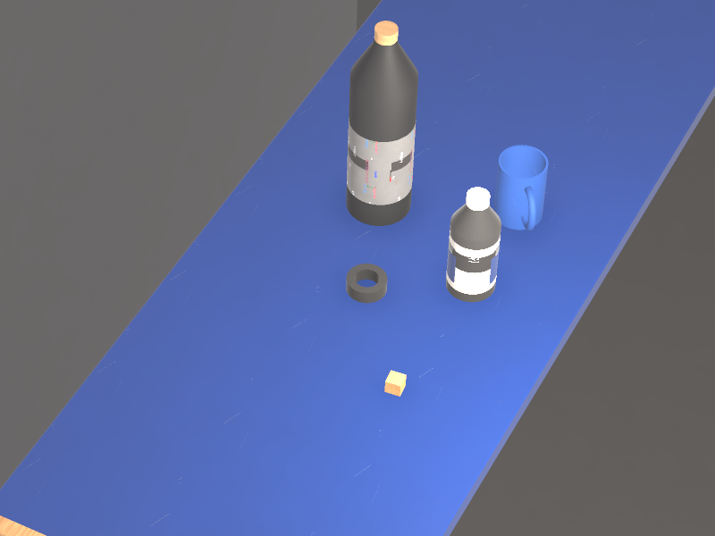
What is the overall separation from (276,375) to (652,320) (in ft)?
4.944

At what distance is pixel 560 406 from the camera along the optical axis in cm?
428.3

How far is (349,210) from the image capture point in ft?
10.734

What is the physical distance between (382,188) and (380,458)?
1.343 ft

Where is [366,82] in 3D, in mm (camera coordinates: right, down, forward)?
(12, -237, 3093)

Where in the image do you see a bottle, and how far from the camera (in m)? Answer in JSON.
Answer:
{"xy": [474, 248], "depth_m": 3.096}

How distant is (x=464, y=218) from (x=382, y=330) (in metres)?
0.183

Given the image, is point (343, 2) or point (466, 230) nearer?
point (466, 230)

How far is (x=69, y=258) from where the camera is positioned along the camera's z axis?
11.872 ft

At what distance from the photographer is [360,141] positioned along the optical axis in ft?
10.373

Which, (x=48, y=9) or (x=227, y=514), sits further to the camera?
(x=48, y=9)

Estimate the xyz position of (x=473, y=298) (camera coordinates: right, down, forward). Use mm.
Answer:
(151, 40, 3163)

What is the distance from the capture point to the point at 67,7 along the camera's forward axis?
10.896ft

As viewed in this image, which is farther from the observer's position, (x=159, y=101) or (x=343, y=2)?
(x=343, y=2)

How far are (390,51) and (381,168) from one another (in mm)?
181

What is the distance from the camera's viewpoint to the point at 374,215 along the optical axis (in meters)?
3.247

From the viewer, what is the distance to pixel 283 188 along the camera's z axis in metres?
3.305

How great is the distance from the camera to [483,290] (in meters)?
3.157
